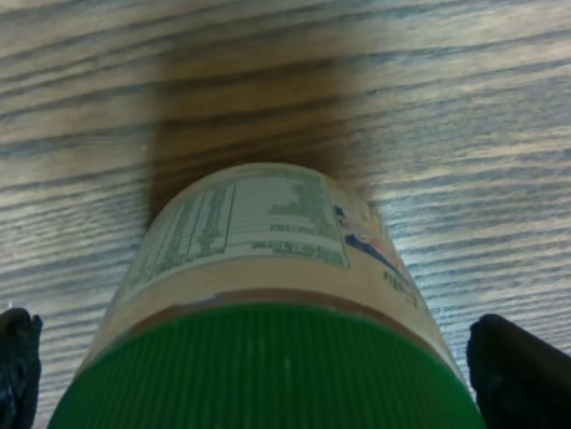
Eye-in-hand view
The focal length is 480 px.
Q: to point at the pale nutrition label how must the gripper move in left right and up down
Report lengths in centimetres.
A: left by 0.1cm / up by 2.5cm
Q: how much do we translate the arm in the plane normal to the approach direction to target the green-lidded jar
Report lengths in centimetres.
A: right by 0.1cm / up by 2.6cm
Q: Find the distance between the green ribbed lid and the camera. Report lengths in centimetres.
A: 5.7cm
